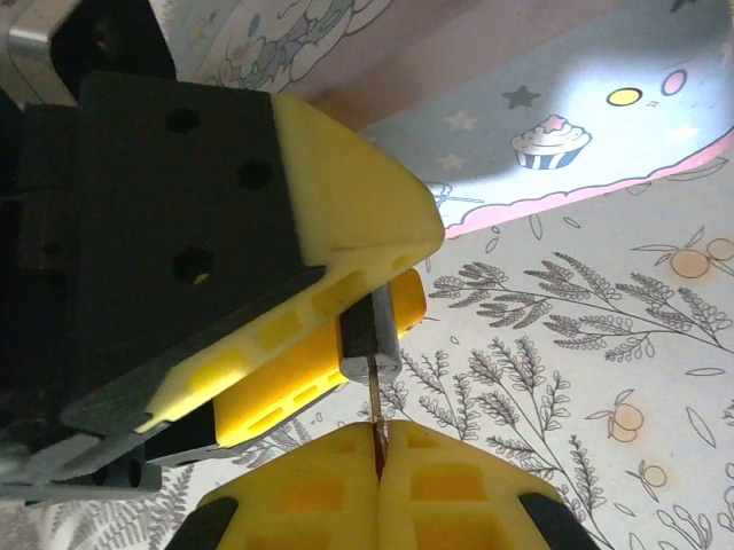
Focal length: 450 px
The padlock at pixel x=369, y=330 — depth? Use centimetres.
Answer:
9.1
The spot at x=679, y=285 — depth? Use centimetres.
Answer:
16.2
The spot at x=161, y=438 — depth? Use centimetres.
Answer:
10.1
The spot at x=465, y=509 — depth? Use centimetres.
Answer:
6.0
